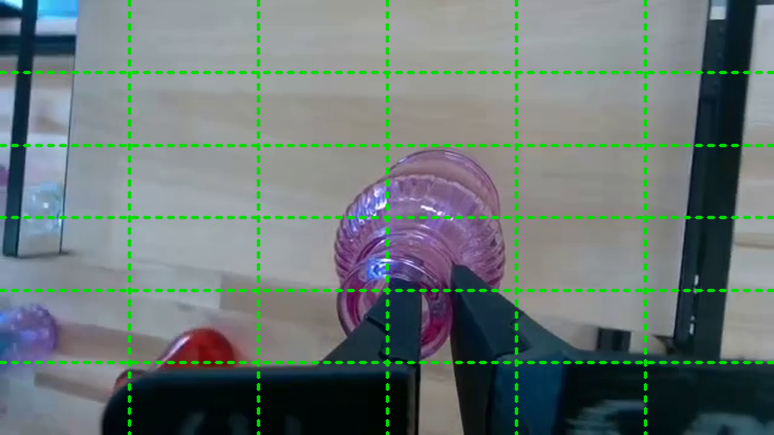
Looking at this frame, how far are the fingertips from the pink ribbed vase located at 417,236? My estimate: 1.5 cm.
